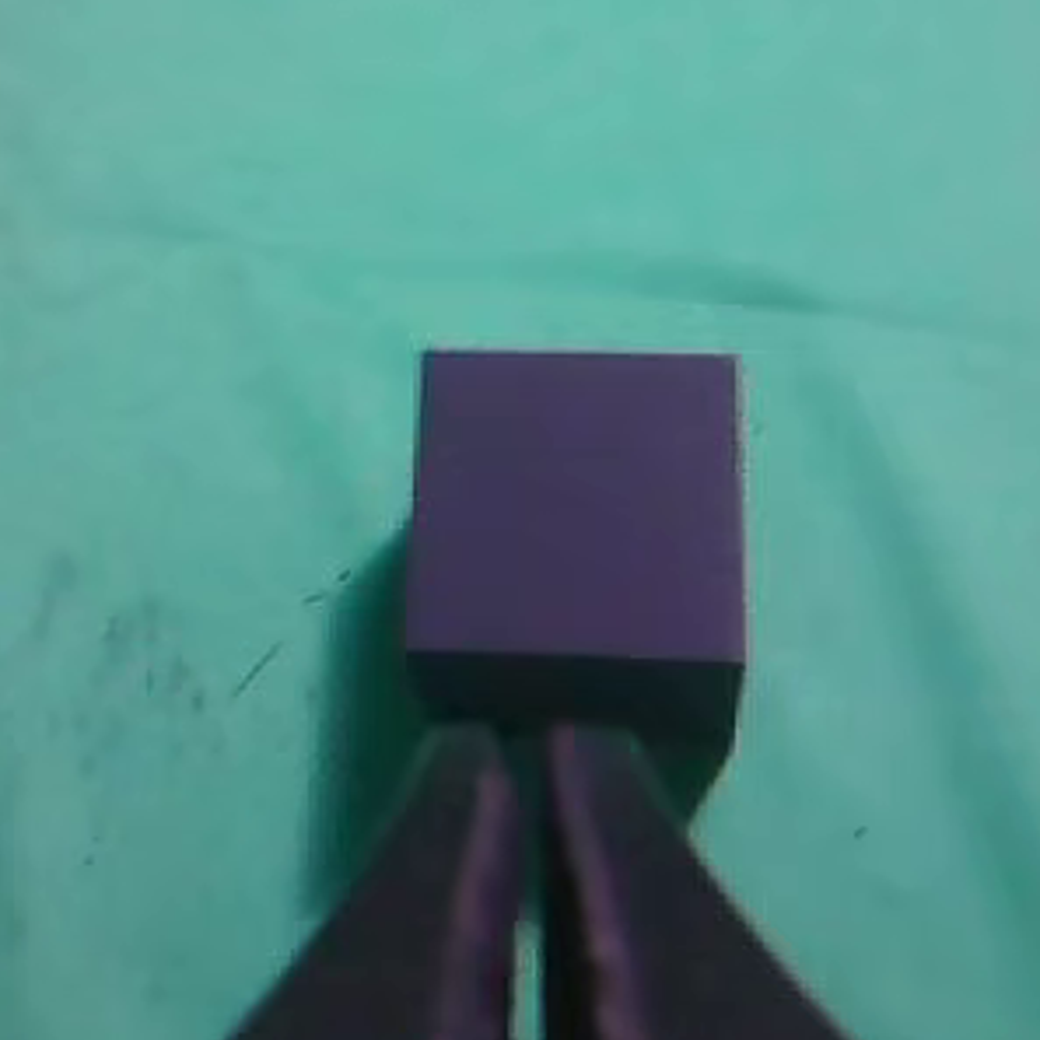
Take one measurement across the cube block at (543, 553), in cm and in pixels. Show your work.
True size: about 5.4 cm
Endpoints: (407, 549), (743, 559)
Size in the image = sqrt((743 - 407)^2 + (559 - 549)^2) = 336 px
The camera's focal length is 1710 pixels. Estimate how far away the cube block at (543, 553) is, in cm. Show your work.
Distance = focal length * true size / size in the image = 1710 * 5.4 / 336 = 27.5 cm
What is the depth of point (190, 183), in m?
0.376
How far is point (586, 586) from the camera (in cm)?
27.1
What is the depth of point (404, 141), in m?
0.377
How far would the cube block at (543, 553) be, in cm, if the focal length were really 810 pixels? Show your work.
Distance = focal length * true size / size in the image = 810 * 5.4 / 336 = 13.0 cm
